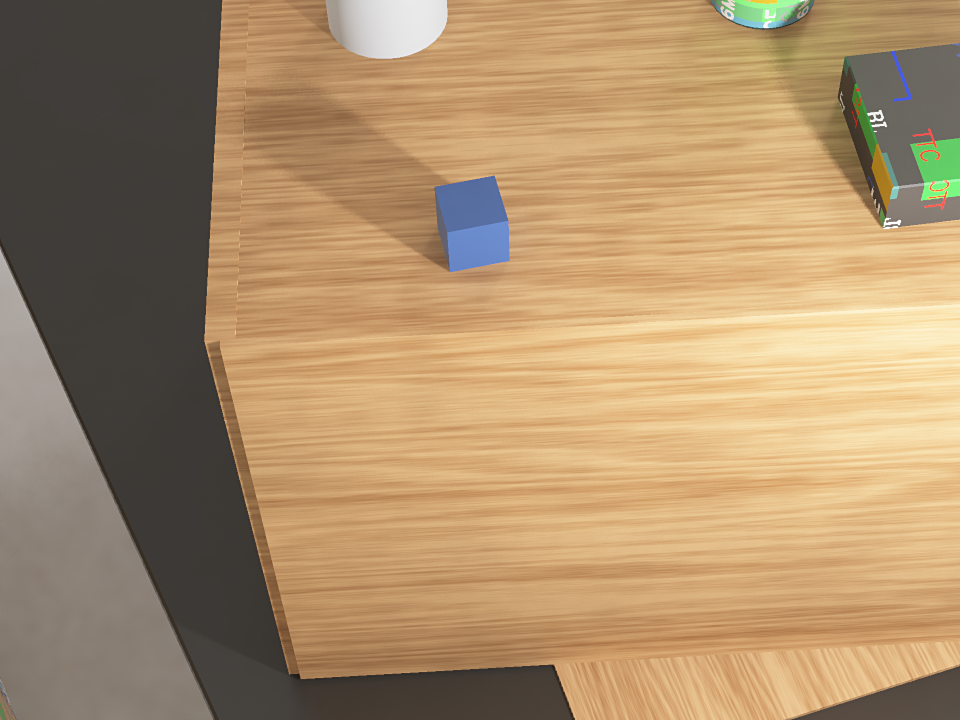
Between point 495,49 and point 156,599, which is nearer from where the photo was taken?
point 495,49

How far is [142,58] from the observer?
1.37 metres

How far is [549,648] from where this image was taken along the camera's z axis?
1039 millimetres

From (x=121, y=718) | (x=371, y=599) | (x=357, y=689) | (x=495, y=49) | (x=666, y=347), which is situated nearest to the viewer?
(x=666, y=347)

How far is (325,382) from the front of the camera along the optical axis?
0.82m

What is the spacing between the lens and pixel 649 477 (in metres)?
0.90

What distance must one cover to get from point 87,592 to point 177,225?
643mm

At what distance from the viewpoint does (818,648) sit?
3.462ft

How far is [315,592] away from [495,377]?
211 mm

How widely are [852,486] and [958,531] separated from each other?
80 millimetres

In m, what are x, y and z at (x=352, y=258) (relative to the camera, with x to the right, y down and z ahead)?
(-0.058, -0.046, 0.826)

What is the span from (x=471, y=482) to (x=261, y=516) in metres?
0.11

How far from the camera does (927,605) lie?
1020 mm

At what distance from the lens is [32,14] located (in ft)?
4.59

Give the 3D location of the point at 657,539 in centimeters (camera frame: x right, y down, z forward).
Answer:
(9.2, 9.3, 94.8)

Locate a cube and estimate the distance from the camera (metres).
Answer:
(472,223), 0.800 metres

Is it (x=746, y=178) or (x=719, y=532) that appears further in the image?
(x=719, y=532)

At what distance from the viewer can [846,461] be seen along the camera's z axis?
897 millimetres
